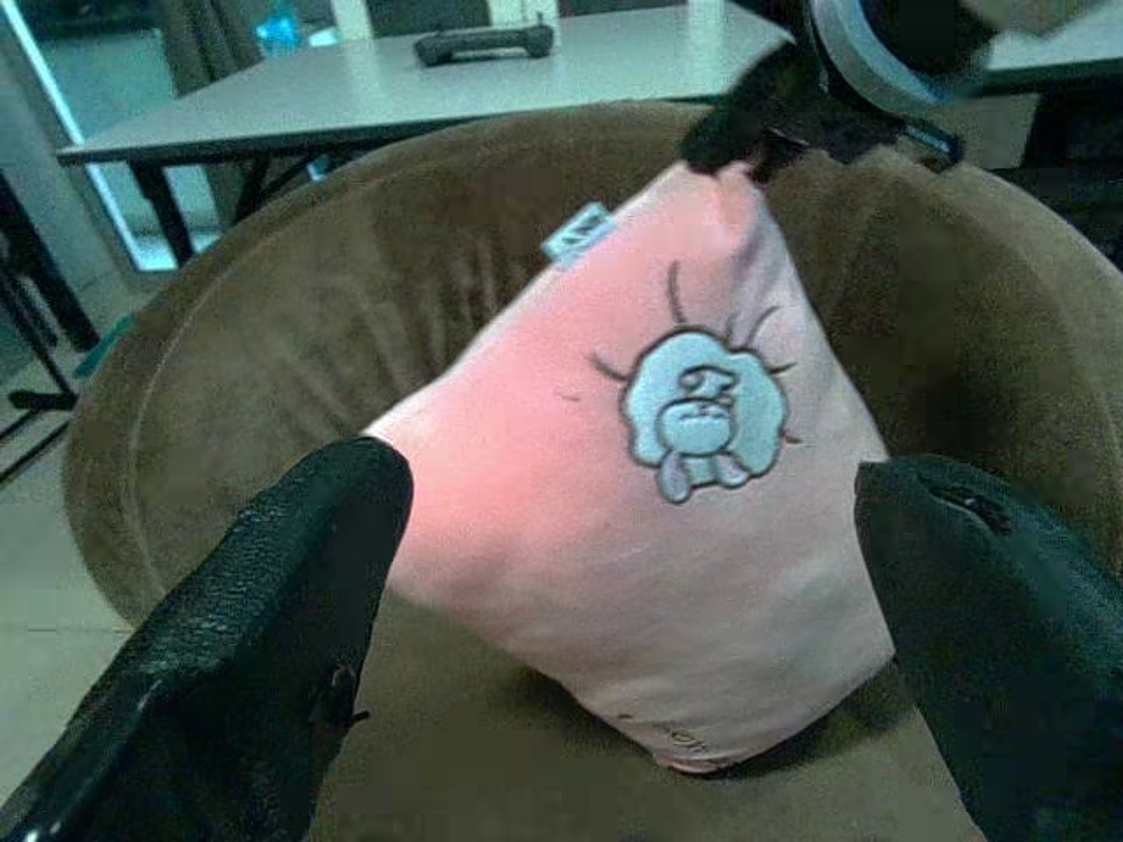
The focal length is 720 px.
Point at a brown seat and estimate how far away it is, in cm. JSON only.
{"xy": [972, 314], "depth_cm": 50.3}
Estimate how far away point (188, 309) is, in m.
0.607
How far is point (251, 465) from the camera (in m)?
0.605
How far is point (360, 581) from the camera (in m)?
0.081
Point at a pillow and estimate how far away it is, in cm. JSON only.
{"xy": [637, 451], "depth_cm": 32.0}
